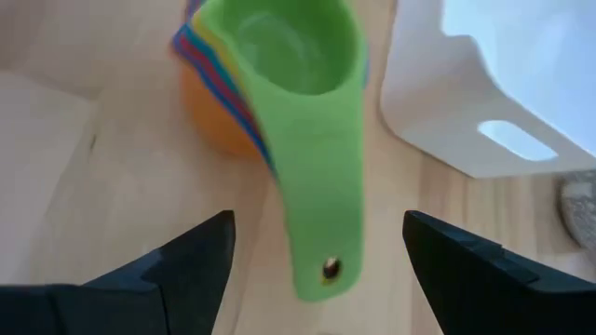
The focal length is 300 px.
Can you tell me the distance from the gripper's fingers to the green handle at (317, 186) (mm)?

13 mm

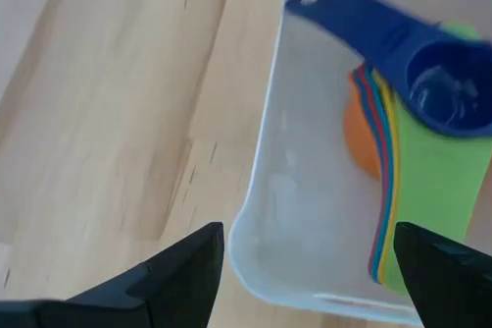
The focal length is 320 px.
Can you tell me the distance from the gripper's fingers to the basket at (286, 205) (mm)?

110 mm

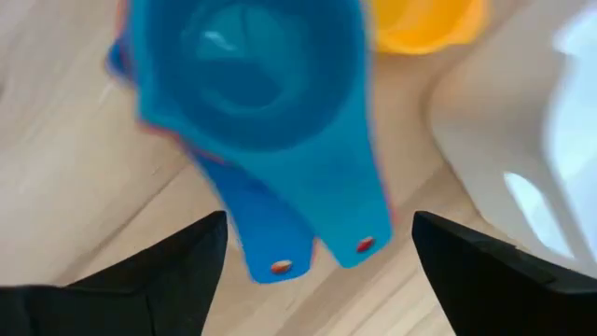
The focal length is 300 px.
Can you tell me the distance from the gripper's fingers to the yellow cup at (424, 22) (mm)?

118 mm

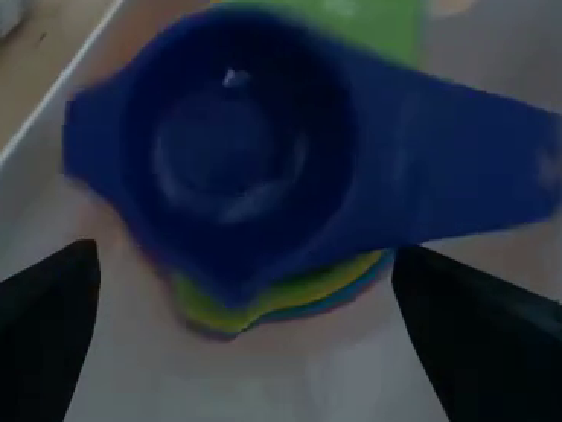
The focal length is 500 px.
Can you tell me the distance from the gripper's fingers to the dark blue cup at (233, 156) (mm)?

27 mm

